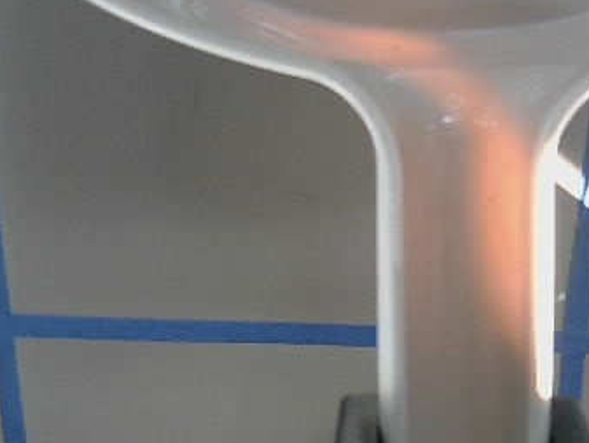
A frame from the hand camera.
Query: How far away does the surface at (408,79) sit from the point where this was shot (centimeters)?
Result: 13.7 centimeters.
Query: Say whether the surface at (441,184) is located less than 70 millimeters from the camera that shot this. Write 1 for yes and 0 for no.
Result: 0
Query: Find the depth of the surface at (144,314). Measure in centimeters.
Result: 34.0 centimeters.
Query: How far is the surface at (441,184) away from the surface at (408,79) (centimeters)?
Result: 1.9 centimeters.
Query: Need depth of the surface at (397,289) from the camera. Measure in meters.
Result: 0.136 meters.
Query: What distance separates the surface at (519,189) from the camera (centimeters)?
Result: 13.3 centimeters.
